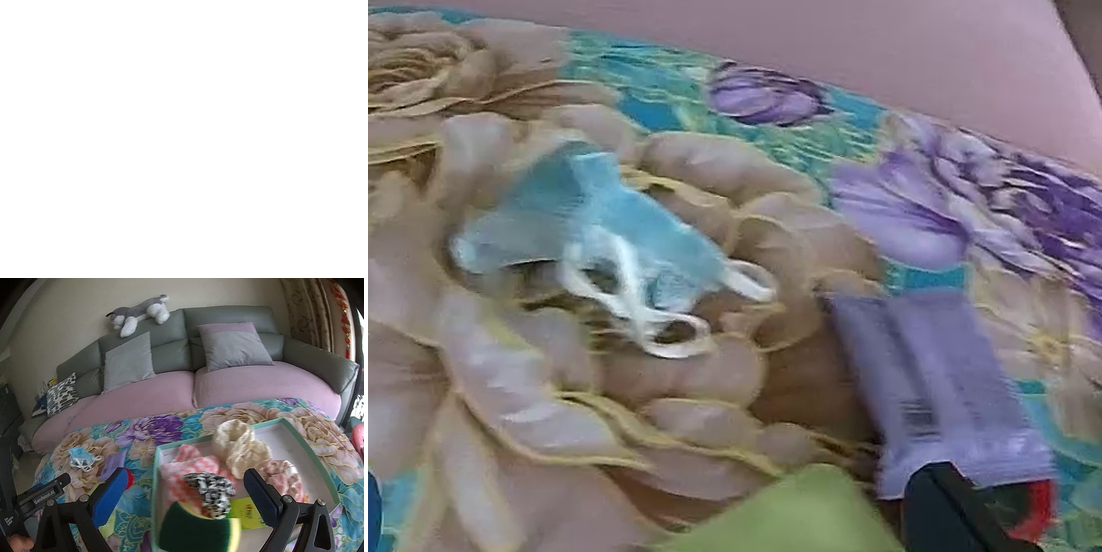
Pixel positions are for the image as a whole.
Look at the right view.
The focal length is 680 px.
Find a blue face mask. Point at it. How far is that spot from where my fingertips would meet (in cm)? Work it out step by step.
Where the fingertips would meet: at (634, 459), depth ≈ 13.1 cm
Blue face mask: at (595, 229), depth ≈ 22.0 cm
Ahead = object depth - fingertip depth = 22.0 - 13.1 = 8.9 cm
Right of the fingertips ≈ -1.3 cm
Down from the fingertips ≈ -5.2 cm
Distance = sqrt(ahead^2 + right^2 + down^2) = sqrt(8.9^2 + (-1.3)^2 + (-5.2)^2) = 10.4 cm
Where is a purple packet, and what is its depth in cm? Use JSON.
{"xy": [938, 396], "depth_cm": 20.5}
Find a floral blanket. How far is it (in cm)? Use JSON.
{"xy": [441, 404], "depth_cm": 22.6}
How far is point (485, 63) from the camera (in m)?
0.38
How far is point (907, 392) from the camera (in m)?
0.21
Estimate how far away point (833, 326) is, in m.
0.26
